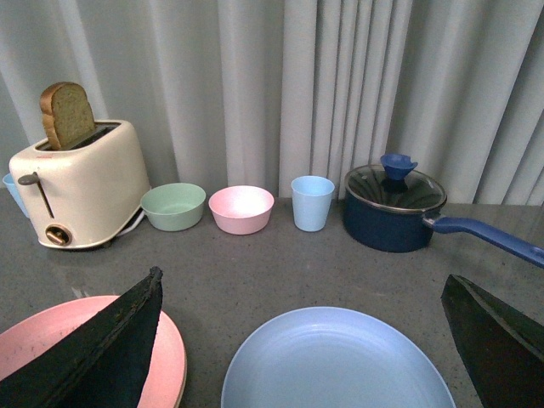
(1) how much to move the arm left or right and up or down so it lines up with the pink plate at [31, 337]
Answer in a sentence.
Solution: For the TCP to aim directly at the pink plate at [31, 337], the required in-plane correction is 11.0 in left and 9.6 in down.
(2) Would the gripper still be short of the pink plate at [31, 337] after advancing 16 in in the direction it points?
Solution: no
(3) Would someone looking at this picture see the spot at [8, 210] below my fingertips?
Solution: No.
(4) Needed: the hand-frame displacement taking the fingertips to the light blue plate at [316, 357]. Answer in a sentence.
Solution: The hand-frame displacement from the fingertips to the light blue plate at [316, 357] is 1.6 in right, 10.5 in down and 6.7 in forward.
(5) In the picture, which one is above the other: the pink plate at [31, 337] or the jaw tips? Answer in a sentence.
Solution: The jaw tips appear above the pink plate at [31, 337] in the picture.
